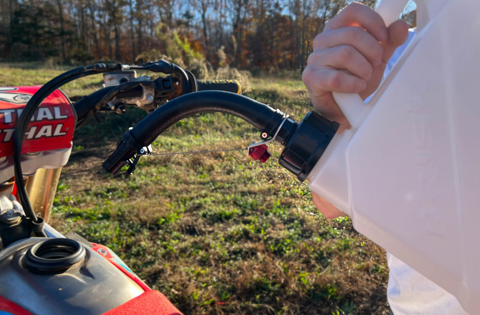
which of the black handlebar grip seen at <220, 85> and the flexible black hose spout seen at <245, 109> does the camera see from farther away The black handlebar grip
distance camera the black threaded cap nut seen at <307, 144> 627 mm
What distance separates the surface at <365, 212> from the camera? 589 mm
How far is the surface at <301, 150> from me, looking through this camera? 628 mm
Compute the norm of the vector from the black threaded cap nut seen at <307, 144> to the flexible black hose spout seen at <245, 109>. 105 mm
